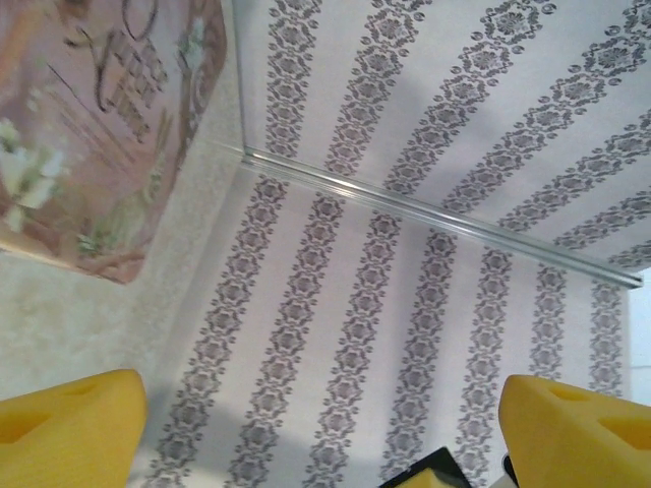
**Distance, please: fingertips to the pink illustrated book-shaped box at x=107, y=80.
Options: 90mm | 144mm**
144mm

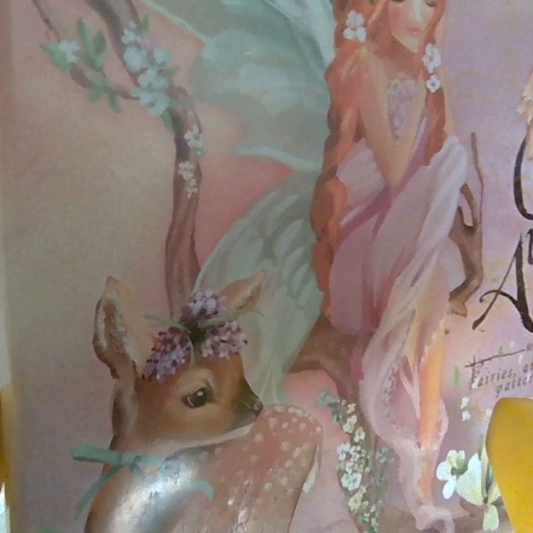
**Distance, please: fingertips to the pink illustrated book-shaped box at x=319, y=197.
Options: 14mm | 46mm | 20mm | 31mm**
46mm

